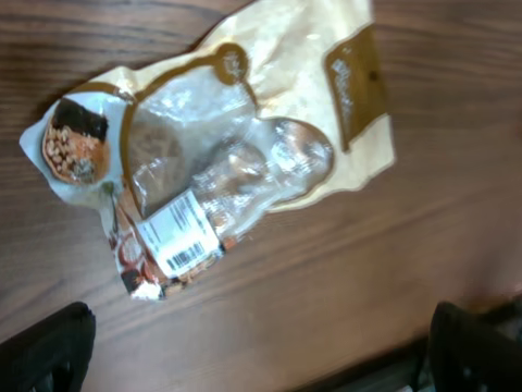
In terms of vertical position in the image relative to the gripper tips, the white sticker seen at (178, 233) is further up.
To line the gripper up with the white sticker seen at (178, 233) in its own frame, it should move 4.5 centimetres left and 4.0 centimetres down.
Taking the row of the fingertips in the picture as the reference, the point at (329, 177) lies above it.
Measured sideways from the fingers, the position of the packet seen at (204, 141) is 2.9 centimetres left.
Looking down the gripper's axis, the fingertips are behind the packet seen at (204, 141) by 12.8 centimetres.
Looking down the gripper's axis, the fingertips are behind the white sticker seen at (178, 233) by 10.8 centimetres.
